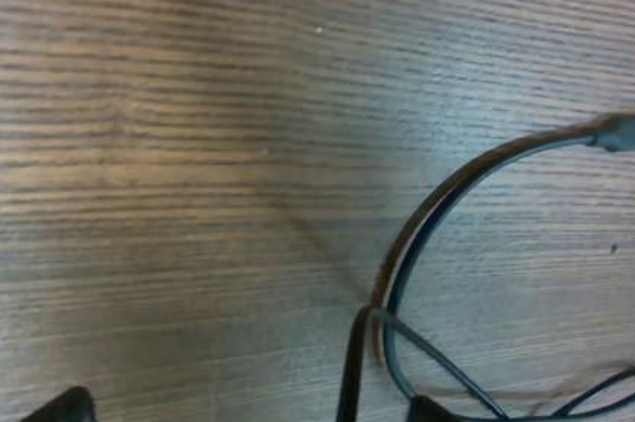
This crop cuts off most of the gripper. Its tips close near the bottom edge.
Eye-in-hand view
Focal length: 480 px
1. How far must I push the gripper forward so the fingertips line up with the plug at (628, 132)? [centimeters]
10.3
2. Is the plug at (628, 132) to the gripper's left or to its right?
right
